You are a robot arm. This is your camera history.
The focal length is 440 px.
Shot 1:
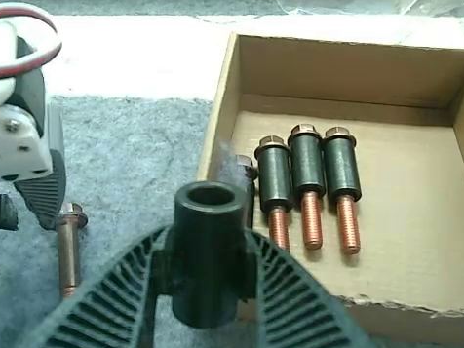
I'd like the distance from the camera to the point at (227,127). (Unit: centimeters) about 25.0 cm
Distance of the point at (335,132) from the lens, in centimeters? about 25.5 cm
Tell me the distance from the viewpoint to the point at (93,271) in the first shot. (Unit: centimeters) about 22.8 cm
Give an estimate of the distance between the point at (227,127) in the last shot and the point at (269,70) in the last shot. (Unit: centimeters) about 5.6 cm
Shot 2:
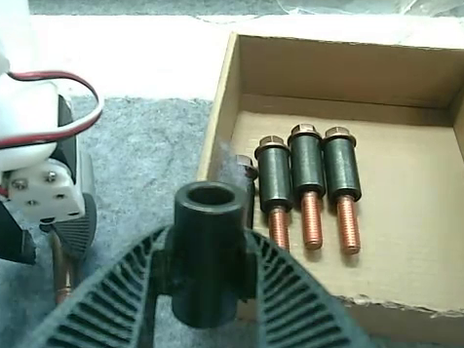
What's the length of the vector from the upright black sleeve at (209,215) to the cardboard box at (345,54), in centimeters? about 18.3 cm
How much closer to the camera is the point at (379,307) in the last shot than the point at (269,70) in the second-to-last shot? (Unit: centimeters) 10.8 cm
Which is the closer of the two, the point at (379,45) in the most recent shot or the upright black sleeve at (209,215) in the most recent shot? the upright black sleeve at (209,215) in the most recent shot
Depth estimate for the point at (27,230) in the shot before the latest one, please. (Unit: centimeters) about 24.2 cm
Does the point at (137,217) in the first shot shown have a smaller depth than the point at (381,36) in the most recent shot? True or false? true
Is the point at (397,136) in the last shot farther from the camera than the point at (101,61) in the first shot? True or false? false
